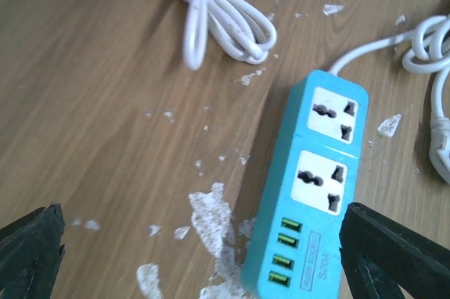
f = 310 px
### In the wrist camera, up or down from the end effector centerline, how far is the teal power strip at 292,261?
84 millimeters down

### Distance, please: fingertips to the plug at 440,125.
247 millimeters

### so is the teal power strip left of the tool tip or what
no

### Forward gap along the tool axis between gripper tips and the teal power strip?
54 millimeters

